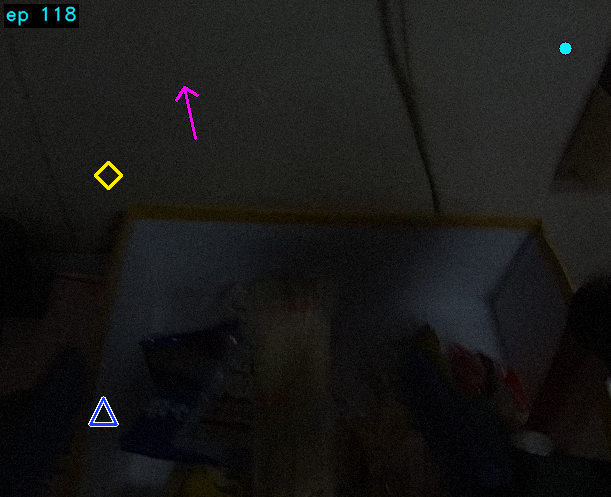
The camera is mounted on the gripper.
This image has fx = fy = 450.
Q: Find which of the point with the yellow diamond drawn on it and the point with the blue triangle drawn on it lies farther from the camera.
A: the point with the yellow diamond drawn on it
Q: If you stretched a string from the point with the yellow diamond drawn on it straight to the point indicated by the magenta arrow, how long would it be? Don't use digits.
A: eleven centimetres
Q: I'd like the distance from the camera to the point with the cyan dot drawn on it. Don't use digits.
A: thirty centimetres
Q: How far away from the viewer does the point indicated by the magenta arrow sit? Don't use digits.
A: thirty centimetres
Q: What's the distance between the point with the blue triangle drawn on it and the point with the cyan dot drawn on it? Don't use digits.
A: forty-three centimetres
